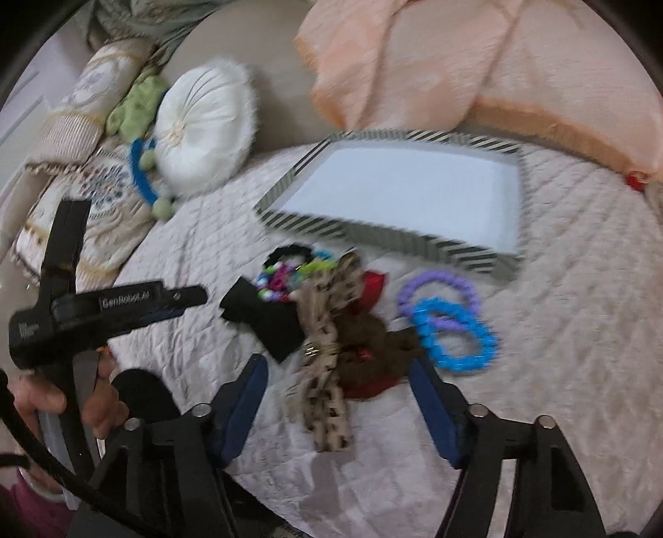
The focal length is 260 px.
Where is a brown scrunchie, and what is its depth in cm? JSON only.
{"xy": [373, 361], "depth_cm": 16.4}
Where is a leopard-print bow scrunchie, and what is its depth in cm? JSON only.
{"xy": [330, 290], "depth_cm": 17.7}
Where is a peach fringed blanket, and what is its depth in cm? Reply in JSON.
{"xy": [394, 77], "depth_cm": 33.0}
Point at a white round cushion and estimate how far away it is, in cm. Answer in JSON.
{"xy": [206, 118], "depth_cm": 42.4}
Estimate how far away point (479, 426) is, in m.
0.062
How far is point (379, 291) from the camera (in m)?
0.205
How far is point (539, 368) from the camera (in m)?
0.144
